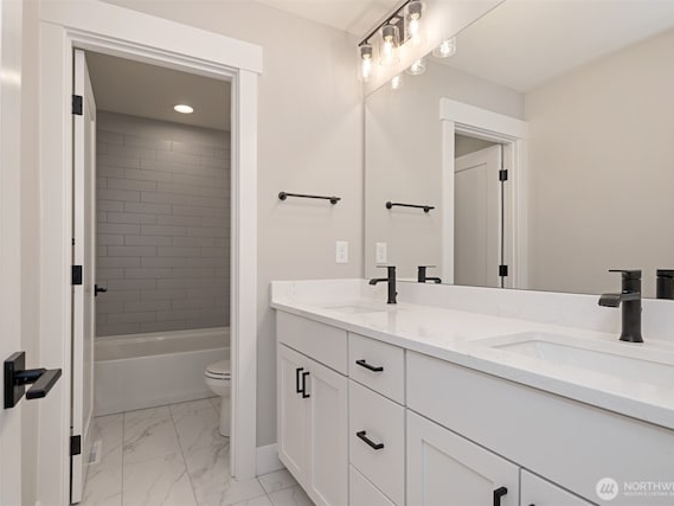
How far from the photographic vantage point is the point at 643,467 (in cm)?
59

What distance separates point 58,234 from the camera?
4.94 feet

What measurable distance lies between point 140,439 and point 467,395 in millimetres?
2188

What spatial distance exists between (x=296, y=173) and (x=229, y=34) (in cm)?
75

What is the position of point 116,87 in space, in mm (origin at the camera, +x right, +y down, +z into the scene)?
(-1685, -1266, 2817)

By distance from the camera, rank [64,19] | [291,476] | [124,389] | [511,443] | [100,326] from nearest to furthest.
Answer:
[511,443], [64,19], [291,476], [124,389], [100,326]

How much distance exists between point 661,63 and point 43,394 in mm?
1623

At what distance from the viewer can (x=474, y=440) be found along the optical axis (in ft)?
2.78

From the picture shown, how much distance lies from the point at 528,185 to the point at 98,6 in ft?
6.25

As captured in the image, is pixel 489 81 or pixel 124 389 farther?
pixel 124 389

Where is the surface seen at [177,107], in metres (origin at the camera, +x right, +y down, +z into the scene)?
(-1.39, -1.26, 3.22)

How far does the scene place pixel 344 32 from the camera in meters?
2.19

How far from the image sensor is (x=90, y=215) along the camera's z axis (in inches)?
80.0

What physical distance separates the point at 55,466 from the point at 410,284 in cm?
175

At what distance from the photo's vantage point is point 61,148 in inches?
59.3

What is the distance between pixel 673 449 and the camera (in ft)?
1.84

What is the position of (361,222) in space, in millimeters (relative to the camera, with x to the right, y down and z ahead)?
(146, -183, 2242)

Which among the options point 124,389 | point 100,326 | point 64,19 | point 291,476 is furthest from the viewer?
point 100,326

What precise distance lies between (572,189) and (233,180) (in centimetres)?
146

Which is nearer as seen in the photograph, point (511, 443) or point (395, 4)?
point (511, 443)

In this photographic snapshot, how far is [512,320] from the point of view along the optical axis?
1.39 meters

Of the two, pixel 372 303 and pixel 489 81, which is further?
pixel 372 303

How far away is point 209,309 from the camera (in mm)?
3803
